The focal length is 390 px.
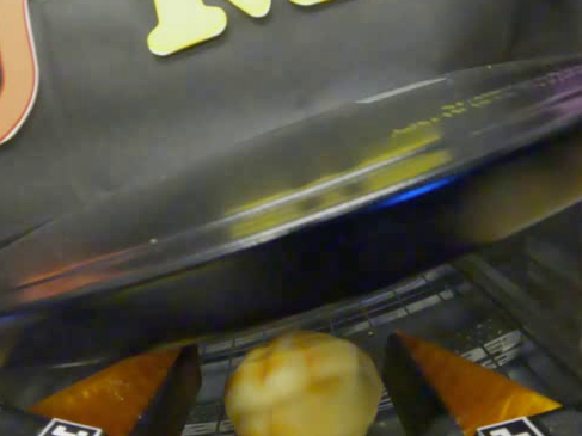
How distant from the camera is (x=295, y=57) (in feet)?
1.524

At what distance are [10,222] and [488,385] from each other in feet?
2.108

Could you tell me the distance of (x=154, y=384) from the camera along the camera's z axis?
106 mm

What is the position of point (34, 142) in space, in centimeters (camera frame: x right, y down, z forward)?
(-39.1, -12.3, 47.6)

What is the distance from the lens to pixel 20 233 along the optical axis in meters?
0.494

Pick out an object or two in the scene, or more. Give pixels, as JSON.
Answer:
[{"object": "electric oven", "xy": [354, 196]}]

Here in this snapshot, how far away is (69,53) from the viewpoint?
454 mm

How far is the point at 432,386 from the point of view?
99 mm

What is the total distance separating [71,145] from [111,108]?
0.088 metres

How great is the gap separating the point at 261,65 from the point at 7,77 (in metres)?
0.415

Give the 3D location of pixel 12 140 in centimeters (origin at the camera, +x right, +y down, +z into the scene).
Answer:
(-43.6, -13.0, 47.1)

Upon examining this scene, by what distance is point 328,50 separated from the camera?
18.25 inches

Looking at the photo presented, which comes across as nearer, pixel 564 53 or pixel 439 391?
pixel 439 391

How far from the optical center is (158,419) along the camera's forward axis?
9.2 centimetres

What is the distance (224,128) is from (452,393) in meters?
0.444

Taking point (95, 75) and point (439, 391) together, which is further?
point (95, 75)

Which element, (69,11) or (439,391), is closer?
(439,391)

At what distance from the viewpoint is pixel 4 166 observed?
47.6cm
